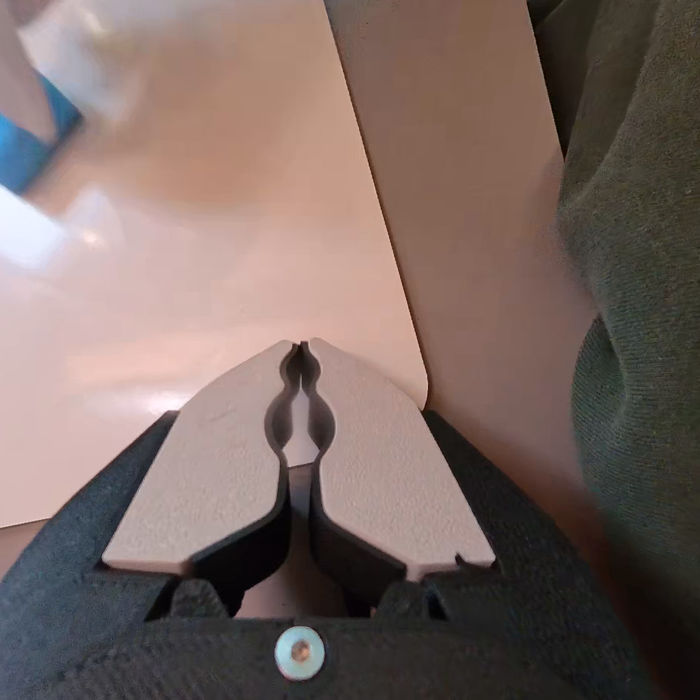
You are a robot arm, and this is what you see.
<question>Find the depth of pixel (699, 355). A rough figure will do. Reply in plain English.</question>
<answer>Roughly 0.10 meters.</answer>
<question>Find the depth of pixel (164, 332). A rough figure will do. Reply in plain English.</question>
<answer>Roughly 0.16 meters.</answer>
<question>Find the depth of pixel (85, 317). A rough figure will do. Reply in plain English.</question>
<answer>Roughly 0.16 meters.</answer>
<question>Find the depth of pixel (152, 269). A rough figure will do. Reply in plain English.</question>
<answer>Roughly 0.16 meters.</answer>
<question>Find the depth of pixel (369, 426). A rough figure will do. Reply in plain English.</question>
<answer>Roughly 0.09 meters.</answer>
